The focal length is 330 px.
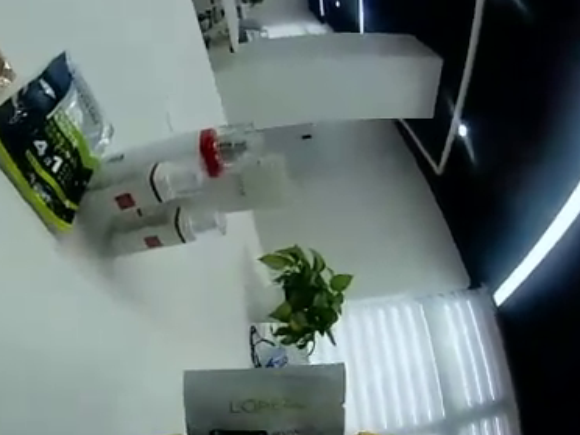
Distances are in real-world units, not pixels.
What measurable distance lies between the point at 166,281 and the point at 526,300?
2.924m

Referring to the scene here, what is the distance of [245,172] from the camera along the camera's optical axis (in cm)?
30.9

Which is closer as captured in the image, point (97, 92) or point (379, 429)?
point (97, 92)

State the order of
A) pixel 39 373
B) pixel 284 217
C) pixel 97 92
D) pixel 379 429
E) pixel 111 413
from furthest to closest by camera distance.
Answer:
1. pixel 284 217
2. pixel 379 429
3. pixel 97 92
4. pixel 111 413
5. pixel 39 373

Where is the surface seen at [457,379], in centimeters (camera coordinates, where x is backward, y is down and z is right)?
(-220.7, 123.6, 141.0)

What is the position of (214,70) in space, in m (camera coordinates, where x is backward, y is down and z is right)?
(-2.604, -1.293, -0.611)

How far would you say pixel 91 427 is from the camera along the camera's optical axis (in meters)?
0.191

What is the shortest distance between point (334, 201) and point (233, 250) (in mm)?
2470

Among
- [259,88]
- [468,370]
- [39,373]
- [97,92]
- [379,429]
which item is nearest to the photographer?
[39,373]

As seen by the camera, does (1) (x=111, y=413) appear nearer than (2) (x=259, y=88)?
Yes

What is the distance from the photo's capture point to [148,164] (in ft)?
0.855

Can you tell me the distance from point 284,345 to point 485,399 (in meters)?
2.079

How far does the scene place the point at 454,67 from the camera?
279.8 cm

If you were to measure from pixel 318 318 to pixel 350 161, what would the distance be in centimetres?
285.0

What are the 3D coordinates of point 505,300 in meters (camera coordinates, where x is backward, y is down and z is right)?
(-2.137, 0.544, 1.714)

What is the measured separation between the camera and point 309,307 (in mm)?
1070

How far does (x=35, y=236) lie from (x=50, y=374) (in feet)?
0.337

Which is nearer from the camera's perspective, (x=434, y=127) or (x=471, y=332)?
(x=471, y=332)

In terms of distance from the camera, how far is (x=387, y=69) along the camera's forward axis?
2728mm

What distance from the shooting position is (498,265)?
261.6 centimetres

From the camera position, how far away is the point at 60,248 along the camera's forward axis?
0.217m

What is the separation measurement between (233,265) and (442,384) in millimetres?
2207

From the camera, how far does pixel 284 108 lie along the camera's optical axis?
9.800 feet
